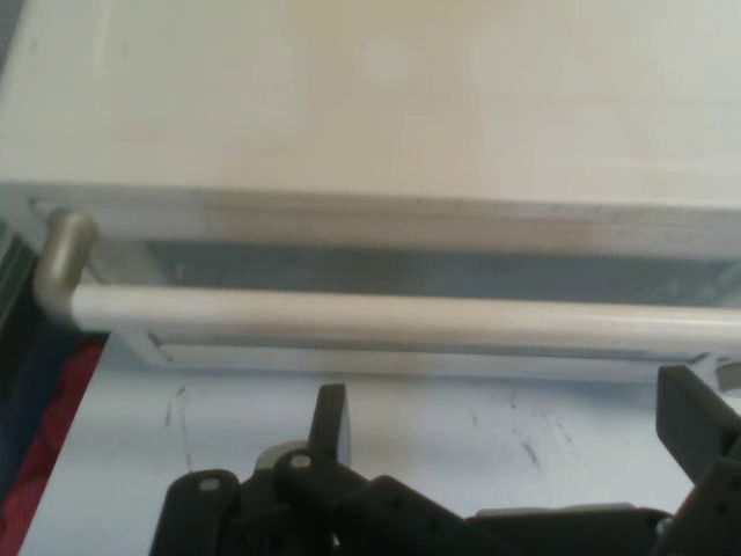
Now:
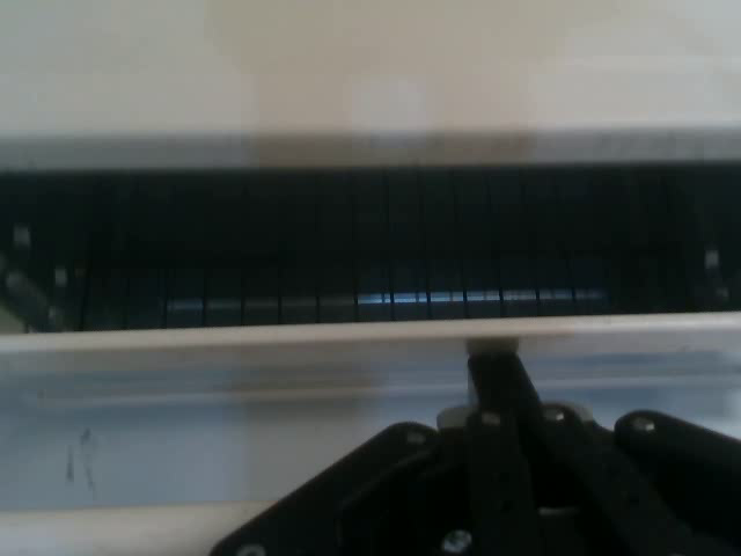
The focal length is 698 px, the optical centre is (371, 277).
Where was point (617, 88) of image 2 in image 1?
[560, 175]
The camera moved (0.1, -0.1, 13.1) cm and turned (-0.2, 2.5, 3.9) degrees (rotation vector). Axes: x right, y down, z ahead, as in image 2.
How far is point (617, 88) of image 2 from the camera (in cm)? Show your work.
Same point in image 1: (560, 175)
Lens distortion: small
Without the rotation = (560, 175) rotated by (0.2, -2.5, -3.9) degrees = (520, 162)
Disparity in x = 520 - 617 = -97 px
Pixels from centre = 520 - 371 = 149 px
Depth = (focal length * move right - pixels from centre * move ahead) / disparity = (698 * 0.1 - 149 * 13.1) / (-97) = (69.8 - 1951.9) / (-97) = -1882.1 / (-97) = 19.4 cm
